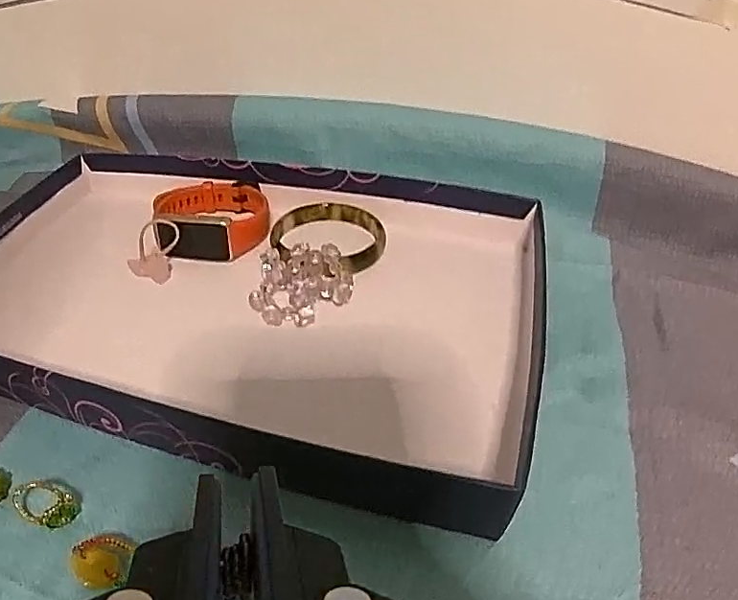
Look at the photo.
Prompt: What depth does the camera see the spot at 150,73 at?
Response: 16.2 inches

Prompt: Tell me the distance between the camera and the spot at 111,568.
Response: 6.3 inches

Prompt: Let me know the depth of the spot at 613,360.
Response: 10.2 inches

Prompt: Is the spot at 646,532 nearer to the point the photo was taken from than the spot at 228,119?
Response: Yes

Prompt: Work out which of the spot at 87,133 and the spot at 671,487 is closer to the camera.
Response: The spot at 671,487

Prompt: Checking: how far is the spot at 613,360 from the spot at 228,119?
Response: 11.8 inches

